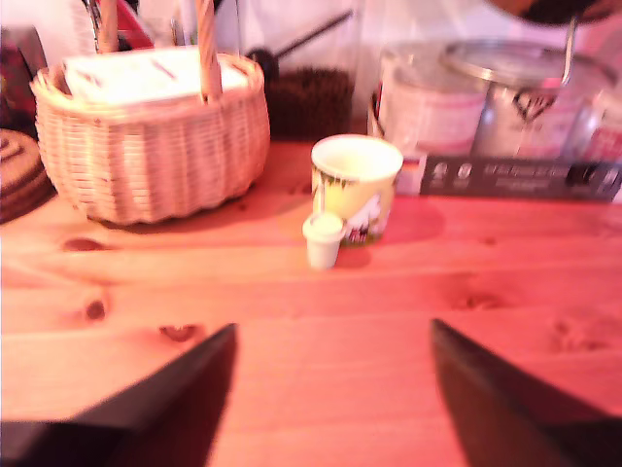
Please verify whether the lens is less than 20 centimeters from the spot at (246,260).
no

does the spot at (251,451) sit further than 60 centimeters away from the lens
no

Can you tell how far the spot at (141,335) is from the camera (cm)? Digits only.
32.1

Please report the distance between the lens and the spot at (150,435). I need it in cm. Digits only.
7.9

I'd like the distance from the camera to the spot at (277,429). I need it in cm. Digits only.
26.8

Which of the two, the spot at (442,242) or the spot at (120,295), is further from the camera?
spot at (442,242)

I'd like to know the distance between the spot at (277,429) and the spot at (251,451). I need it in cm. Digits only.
2.0

